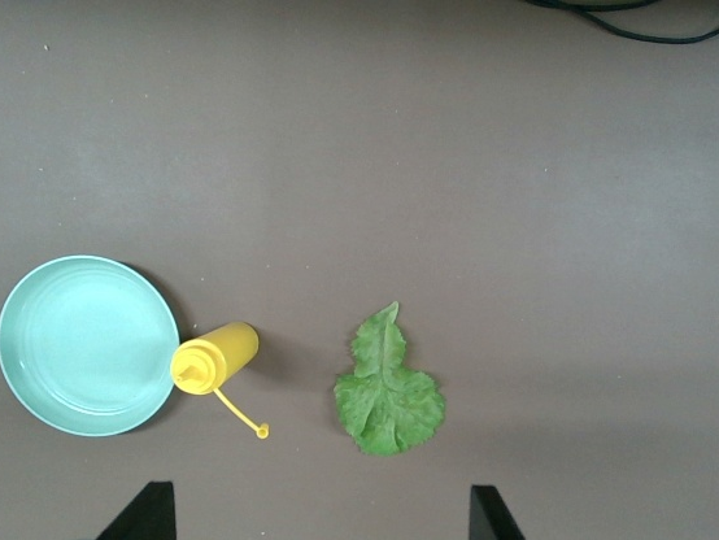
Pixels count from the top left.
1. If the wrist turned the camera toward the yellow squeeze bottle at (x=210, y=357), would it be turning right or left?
left
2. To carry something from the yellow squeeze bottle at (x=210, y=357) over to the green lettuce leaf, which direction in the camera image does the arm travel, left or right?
right
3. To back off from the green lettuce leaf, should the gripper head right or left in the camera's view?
left
